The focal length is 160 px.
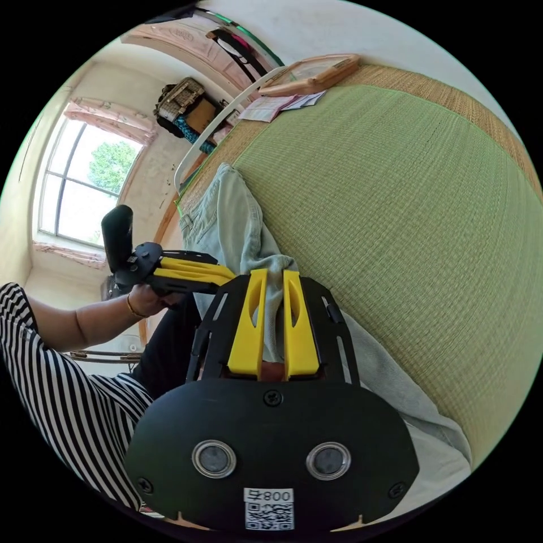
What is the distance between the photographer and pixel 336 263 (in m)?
0.210

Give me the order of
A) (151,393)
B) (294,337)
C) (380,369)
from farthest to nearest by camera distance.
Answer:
1. (151,393)
2. (380,369)
3. (294,337)

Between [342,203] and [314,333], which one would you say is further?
[342,203]

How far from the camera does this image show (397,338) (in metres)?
0.146

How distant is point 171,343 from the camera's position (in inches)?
12.37

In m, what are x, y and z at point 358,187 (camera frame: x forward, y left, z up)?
(0.204, -0.135, 0.138)

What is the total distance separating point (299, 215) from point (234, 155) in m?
0.405

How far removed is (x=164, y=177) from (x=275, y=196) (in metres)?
2.933

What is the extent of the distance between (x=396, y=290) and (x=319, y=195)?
0.625 ft

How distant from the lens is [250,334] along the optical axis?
0.072 metres

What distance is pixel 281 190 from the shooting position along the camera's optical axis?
11.46 inches

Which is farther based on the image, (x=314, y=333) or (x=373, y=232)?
(x=373, y=232)

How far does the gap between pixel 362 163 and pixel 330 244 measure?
0.160m

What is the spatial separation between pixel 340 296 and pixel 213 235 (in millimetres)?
307

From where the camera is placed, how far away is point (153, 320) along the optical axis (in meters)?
2.333

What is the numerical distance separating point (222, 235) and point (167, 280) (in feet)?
0.609

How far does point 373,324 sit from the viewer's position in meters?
0.167

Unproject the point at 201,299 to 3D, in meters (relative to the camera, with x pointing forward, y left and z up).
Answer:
(0.316, 0.151, -0.051)

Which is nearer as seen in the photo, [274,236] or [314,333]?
[314,333]

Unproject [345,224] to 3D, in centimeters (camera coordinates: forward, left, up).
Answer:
(21.0, -10.8, 7.4)

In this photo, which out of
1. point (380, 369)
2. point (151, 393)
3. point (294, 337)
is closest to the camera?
point (294, 337)

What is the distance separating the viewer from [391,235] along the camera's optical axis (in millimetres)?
170

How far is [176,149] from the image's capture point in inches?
69.96
